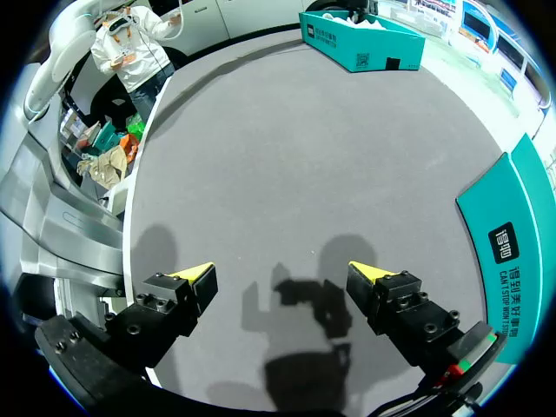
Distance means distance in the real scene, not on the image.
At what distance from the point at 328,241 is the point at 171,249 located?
251mm

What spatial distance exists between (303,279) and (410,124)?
0.35 metres

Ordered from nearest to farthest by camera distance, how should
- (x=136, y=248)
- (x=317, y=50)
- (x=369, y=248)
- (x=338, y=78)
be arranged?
1. (x=369, y=248)
2. (x=136, y=248)
3. (x=338, y=78)
4. (x=317, y=50)

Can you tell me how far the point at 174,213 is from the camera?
291 millimetres

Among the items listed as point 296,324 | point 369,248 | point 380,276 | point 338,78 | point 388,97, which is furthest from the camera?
point 338,78

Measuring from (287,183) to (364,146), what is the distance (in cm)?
14.7

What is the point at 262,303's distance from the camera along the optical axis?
0.685 ft

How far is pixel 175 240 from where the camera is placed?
26.8cm

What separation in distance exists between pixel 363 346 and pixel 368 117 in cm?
38.0

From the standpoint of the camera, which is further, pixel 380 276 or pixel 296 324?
pixel 296 324

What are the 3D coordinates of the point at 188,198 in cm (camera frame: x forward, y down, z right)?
(29.8, -0.3, -16.7)

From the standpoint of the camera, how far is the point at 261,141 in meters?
0.32

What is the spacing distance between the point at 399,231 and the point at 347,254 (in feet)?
0.27

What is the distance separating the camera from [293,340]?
18.2 cm

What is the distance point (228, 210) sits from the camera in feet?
0.90

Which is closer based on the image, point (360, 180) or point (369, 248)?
point (369, 248)

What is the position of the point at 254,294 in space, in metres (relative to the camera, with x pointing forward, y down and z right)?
(0.216, 0.122, -0.035)

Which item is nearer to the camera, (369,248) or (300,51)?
(369,248)

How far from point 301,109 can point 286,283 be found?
314 millimetres

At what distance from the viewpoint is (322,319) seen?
0.19 meters

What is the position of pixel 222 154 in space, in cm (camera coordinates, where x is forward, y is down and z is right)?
(32.5, -8.6, -11.1)

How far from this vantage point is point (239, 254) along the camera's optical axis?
24.2cm

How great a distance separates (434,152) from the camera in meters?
0.25
